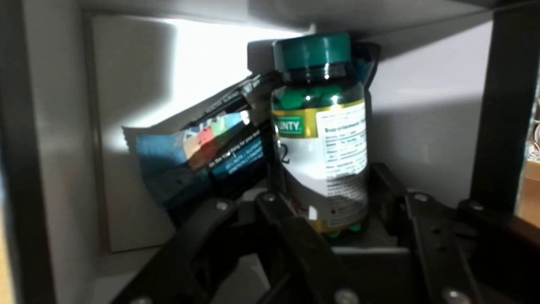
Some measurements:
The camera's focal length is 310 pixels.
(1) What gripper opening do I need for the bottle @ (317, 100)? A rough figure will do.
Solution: The bottle @ (317, 100): about 4 centimeters.
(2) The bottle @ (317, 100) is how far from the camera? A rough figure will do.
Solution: The depth is 14 centimeters.
